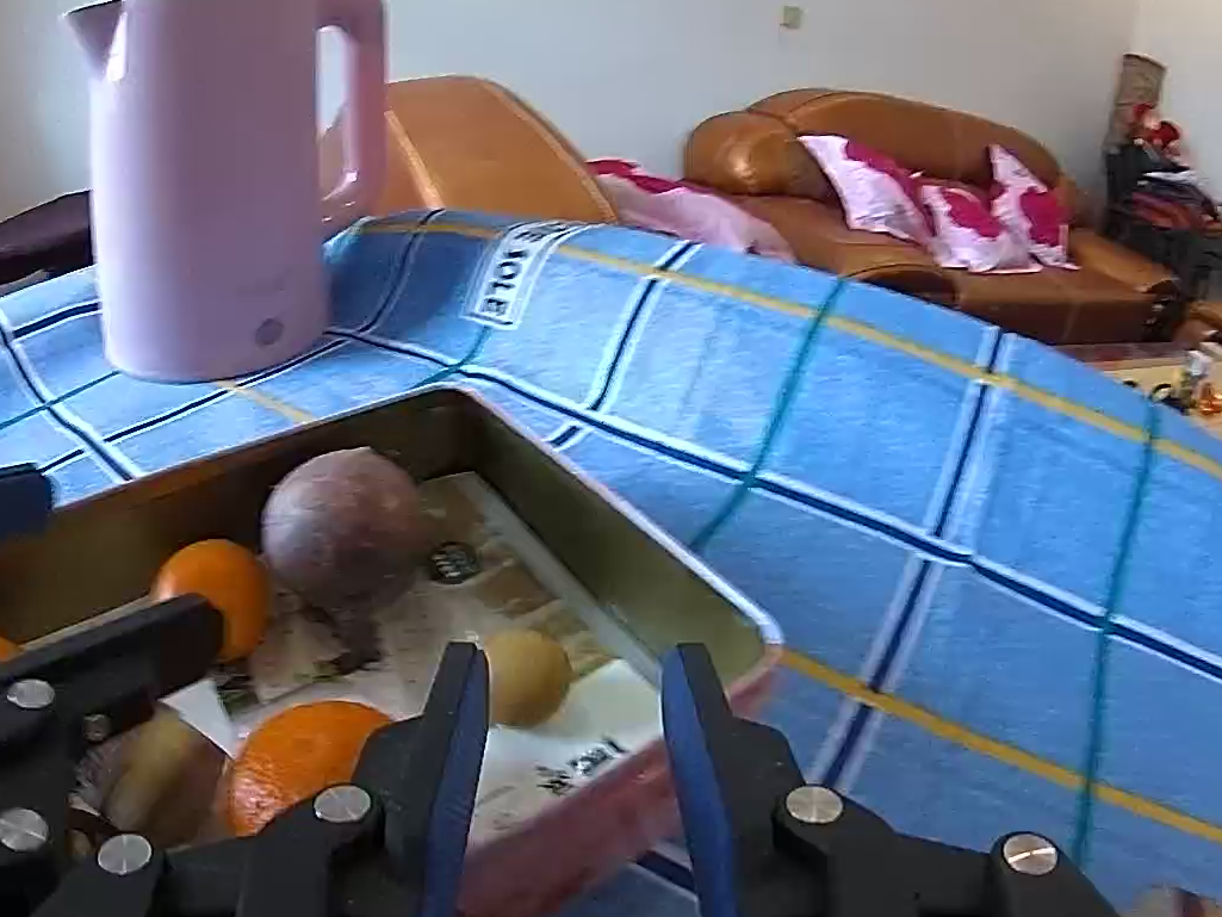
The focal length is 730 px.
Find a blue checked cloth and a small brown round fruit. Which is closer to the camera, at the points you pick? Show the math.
Blue checked cloth: pixel (978, 513), depth ≈ 25.0 cm
Small brown round fruit: pixel (531, 676), depth ≈ 18.2 cm
Depths: 18.2 < 25.0
Closer to the camera: small brown round fruit
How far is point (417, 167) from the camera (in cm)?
102.3
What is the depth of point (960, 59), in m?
2.45
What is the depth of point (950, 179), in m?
2.37
